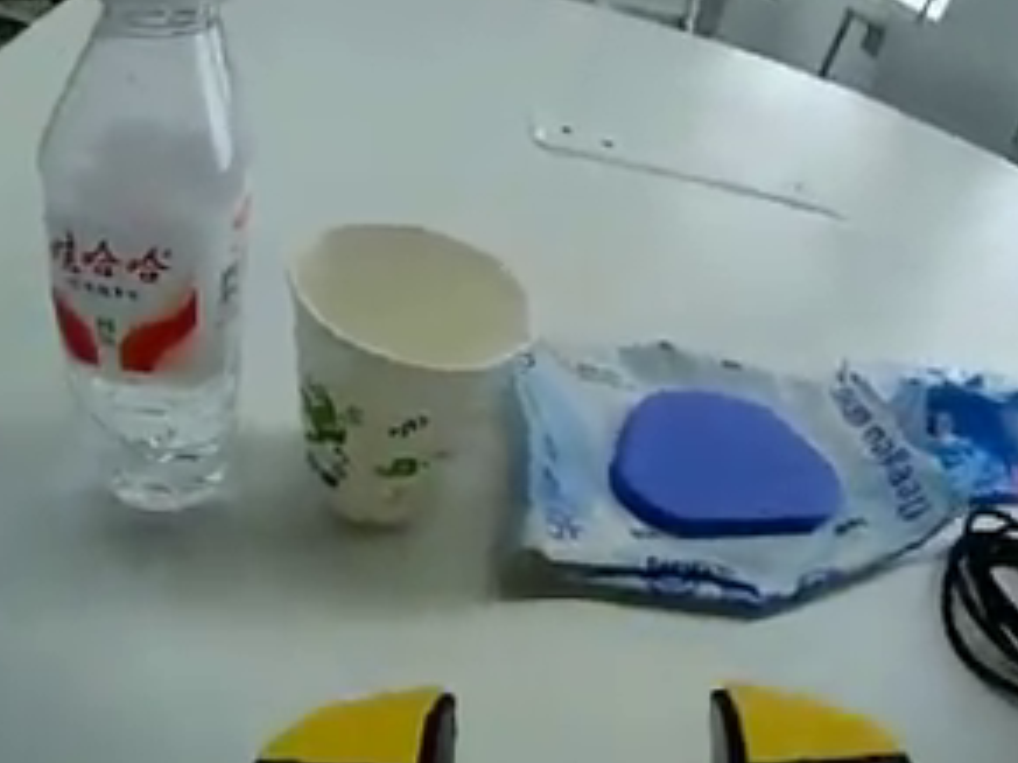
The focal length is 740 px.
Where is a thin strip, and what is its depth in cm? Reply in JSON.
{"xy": [687, 169], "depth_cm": 58.0}
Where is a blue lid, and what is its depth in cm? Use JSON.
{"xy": [722, 463], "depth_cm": 29.9}
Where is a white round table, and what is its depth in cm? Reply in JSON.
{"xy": [599, 64], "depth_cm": 75.7}
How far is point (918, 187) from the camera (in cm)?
84.9
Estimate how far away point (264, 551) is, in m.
0.212
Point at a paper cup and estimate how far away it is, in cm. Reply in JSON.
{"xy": [397, 362], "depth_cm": 18.2}
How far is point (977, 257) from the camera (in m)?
0.715
